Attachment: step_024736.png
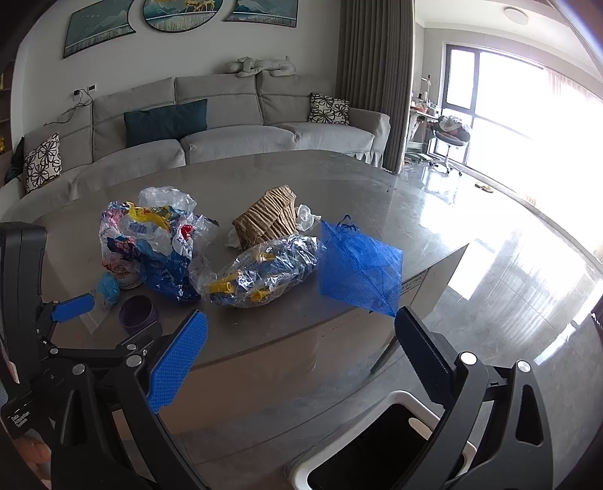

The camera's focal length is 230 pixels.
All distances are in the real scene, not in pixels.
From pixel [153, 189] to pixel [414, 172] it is 2.64 m.
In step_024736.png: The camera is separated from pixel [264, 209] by 0.29 m.
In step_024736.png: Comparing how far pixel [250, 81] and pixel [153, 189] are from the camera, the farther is pixel [250, 81].
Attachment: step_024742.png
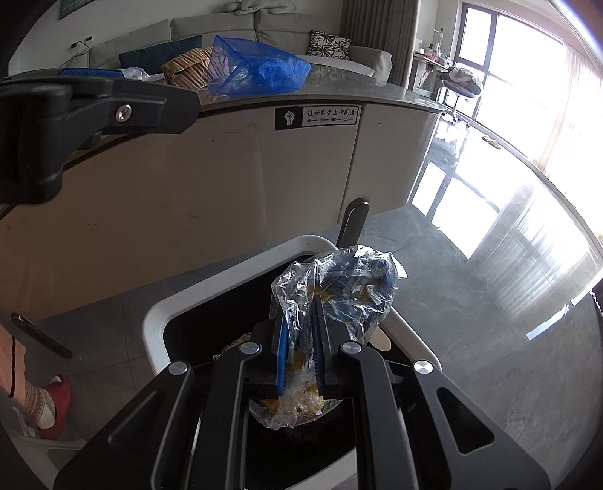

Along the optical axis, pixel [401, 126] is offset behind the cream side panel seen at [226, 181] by 0.04 m.
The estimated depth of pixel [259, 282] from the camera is 0.21 m.
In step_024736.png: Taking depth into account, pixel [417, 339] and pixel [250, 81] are 2.21 m apart.
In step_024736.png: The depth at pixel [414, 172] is 2.33 m.
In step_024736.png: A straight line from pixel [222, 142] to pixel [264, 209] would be 1.18 m long.
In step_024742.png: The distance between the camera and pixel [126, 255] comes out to 0.25 m.
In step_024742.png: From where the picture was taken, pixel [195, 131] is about 0.20 m away.
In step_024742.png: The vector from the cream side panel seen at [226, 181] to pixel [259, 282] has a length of 0.13 m.
